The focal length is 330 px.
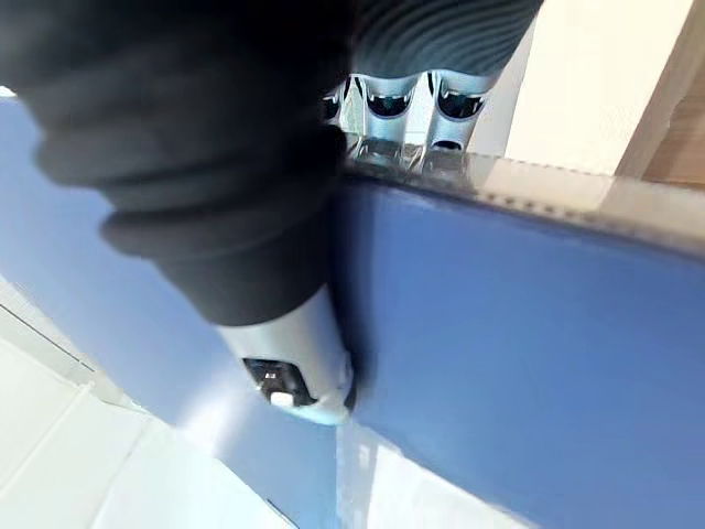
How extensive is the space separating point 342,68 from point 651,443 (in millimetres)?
106

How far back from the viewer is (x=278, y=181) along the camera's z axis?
0.060 m

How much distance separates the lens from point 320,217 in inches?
2.82

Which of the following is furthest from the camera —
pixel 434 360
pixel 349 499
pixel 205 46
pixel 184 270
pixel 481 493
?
pixel 349 499

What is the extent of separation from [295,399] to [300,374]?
0.010 metres

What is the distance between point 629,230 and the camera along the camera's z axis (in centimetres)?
6.0

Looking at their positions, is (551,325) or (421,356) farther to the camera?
(421,356)

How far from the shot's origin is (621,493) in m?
0.092

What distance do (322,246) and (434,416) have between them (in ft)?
0.224

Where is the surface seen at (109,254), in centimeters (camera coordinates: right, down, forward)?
(-9.3, -1.0, 13.4)

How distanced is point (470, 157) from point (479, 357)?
0.050m

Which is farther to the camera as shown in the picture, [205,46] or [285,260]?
[285,260]

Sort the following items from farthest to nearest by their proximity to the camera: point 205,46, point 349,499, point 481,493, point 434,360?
1. point 349,499
2. point 481,493
3. point 434,360
4. point 205,46

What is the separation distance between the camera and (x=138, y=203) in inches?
2.29

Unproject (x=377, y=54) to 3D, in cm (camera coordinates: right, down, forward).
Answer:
(0.9, -5.7, 8.5)

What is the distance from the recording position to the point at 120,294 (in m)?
0.152

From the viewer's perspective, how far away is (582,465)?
0.092m

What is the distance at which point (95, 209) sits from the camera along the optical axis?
12.1 cm

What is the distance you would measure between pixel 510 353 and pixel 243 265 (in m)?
0.065

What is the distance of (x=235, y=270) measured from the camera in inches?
2.64

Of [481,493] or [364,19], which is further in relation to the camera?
[481,493]

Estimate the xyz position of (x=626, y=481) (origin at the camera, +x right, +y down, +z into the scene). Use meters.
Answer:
(0.076, 0.054, 0.088)

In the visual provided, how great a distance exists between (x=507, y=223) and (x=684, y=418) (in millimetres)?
55
